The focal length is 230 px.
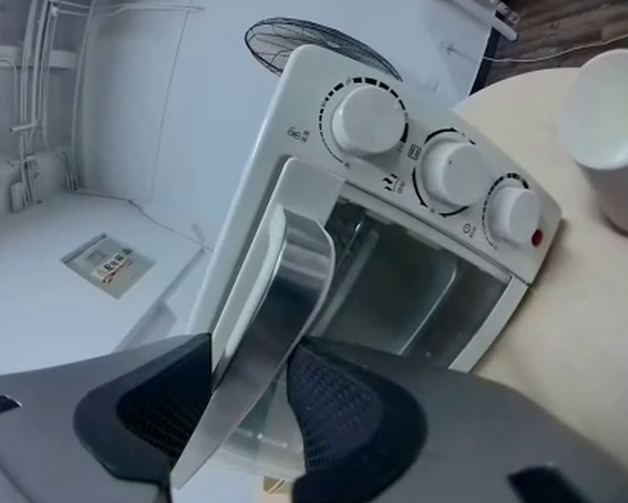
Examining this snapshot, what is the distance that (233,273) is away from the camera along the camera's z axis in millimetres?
149

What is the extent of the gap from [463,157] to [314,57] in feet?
0.332

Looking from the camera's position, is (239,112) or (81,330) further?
(239,112)

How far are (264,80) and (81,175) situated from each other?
1965mm

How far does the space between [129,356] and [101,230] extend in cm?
198.9

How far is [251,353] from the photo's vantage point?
0.330 feet

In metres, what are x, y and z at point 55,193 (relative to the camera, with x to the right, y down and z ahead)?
(-2.303, -0.462, 1.224)

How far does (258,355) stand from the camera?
0.332 feet

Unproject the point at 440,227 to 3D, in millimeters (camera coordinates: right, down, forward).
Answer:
(83, -14, 149)

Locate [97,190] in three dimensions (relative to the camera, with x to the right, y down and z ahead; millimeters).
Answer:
(-2069, -547, 1552)

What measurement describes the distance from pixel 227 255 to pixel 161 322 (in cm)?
146.0

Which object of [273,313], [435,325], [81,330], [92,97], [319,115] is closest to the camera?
[273,313]

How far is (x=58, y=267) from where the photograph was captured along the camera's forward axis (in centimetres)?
89.8

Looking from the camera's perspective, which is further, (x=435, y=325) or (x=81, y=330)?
(x=81, y=330)

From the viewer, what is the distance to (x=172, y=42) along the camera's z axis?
3.344 ft

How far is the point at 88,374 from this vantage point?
45 mm

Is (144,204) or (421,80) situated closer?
(421,80)

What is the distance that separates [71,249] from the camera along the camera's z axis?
1035mm

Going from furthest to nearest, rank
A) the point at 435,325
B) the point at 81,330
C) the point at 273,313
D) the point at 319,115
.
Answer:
1. the point at 81,330
2. the point at 435,325
3. the point at 319,115
4. the point at 273,313

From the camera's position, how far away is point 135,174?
150.1 cm

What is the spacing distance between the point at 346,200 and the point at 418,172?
47 millimetres

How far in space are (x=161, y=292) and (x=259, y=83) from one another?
150.3cm

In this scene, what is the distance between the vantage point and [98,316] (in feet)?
2.948
